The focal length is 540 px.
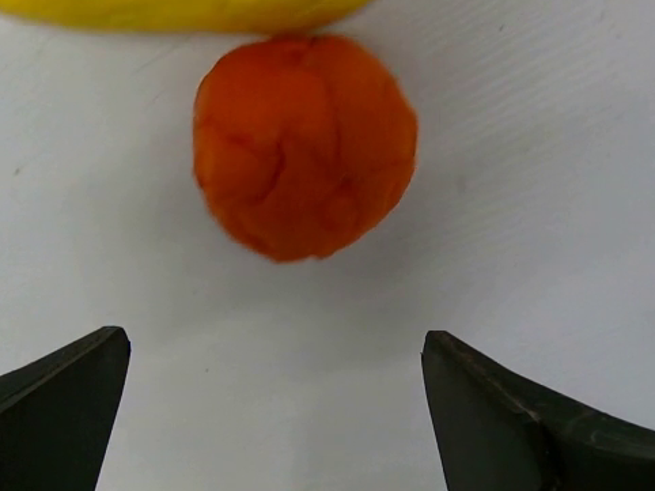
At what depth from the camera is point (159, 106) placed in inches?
7.36

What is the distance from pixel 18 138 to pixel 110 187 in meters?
0.036

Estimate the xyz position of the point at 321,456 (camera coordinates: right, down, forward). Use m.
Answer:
(-0.004, 0.123, 0.304)

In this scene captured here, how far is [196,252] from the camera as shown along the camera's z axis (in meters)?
0.221

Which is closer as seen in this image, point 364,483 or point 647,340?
point 647,340

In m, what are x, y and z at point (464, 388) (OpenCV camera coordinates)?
(0.029, 0.030, 0.113)

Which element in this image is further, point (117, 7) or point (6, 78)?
point (6, 78)

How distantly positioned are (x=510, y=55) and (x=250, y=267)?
0.125m

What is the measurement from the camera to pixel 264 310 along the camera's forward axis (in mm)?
240

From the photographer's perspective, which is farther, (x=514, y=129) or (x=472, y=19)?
(x=514, y=129)

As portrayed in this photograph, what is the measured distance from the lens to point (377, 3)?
17.2 cm

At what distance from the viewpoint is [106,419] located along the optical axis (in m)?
0.131

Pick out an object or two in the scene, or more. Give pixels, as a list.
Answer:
- orange [305, 144]

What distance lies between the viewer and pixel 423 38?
7.02 inches

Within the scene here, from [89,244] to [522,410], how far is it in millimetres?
186

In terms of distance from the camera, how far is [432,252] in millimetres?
225

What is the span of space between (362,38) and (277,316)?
0.403 ft

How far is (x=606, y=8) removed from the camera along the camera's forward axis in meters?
0.176
